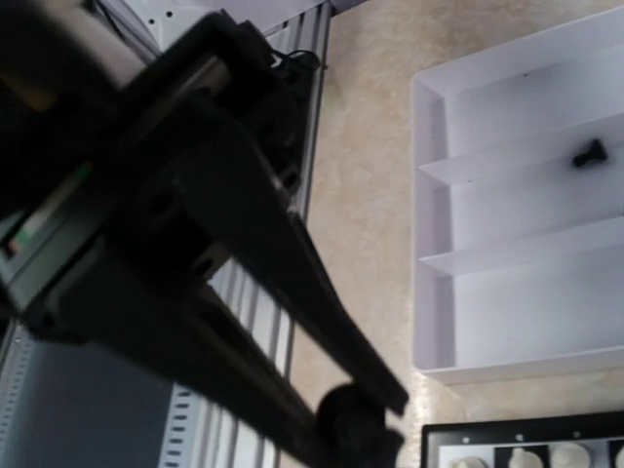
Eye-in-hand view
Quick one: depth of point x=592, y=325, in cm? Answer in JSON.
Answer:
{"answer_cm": 27.3}
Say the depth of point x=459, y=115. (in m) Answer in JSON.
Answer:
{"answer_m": 0.417}
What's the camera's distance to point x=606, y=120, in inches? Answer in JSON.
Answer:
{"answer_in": 11.9}
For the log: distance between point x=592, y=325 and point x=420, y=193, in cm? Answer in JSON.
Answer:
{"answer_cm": 15.5}
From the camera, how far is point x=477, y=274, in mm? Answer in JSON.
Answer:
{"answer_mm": 336}
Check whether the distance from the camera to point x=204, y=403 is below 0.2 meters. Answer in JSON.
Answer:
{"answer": false}
